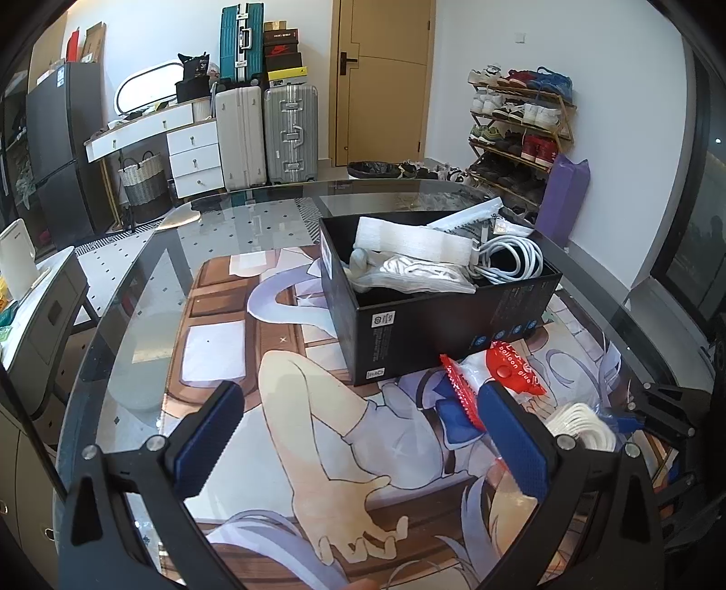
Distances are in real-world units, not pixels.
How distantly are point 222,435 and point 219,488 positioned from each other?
88 mm

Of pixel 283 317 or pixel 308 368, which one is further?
pixel 283 317

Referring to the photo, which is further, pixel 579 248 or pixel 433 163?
pixel 433 163

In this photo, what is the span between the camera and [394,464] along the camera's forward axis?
0.149 meters

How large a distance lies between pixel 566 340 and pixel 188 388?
349 mm

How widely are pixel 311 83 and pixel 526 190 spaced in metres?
1.771

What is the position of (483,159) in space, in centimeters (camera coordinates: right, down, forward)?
(83.6, -97.5, 160.9)

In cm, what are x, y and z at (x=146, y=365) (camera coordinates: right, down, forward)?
(-18.8, 5.5, 18.6)

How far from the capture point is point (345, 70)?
1690 millimetres

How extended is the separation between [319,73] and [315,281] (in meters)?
2.274

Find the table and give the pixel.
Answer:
(136, 291)

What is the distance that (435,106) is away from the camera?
2.052 meters

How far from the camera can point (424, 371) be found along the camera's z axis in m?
0.204

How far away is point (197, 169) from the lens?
1.446 m

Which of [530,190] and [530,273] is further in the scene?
[530,190]

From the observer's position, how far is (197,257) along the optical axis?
317 millimetres

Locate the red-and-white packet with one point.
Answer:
(495,377)

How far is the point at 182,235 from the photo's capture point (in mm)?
369

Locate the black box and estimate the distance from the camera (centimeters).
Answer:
(436,313), 16.5 centimeters

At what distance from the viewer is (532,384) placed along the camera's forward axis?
0.169 meters
